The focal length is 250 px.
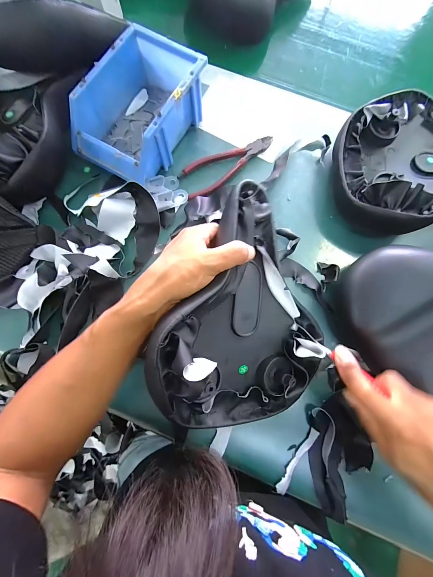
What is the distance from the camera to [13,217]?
1.029 ft

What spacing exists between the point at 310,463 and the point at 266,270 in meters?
0.234

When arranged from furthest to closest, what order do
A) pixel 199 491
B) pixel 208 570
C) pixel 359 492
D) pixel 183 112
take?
pixel 359 492, pixel 183 112, pixel 199 491, pixel 208 570

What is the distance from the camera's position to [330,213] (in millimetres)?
363

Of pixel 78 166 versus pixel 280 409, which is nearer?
pixel 280 409

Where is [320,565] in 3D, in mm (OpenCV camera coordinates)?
(65, 173, 158)

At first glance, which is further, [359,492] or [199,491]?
[359,492]

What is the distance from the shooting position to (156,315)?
22.7 centimetres

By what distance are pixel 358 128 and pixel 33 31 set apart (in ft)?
1.386

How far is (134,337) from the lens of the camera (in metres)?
0.231

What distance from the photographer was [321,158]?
0.388 metres

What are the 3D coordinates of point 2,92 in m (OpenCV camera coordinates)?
(-0.294, -0.270, 0.350)

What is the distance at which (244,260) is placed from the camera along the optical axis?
0.234m

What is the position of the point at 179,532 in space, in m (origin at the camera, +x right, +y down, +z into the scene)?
(-0.022, 0.142, 0.148)

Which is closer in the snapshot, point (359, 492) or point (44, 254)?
point (44, 254)

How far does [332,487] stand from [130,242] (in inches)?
15.19

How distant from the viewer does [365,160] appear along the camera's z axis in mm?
343

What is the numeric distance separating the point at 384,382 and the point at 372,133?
1.037 ft

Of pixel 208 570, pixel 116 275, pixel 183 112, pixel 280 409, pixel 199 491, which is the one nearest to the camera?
pixel 208 570

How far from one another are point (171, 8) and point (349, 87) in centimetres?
38.7

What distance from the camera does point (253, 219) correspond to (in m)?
0.261

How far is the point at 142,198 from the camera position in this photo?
0.341m

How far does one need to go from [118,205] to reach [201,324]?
8.41 inches
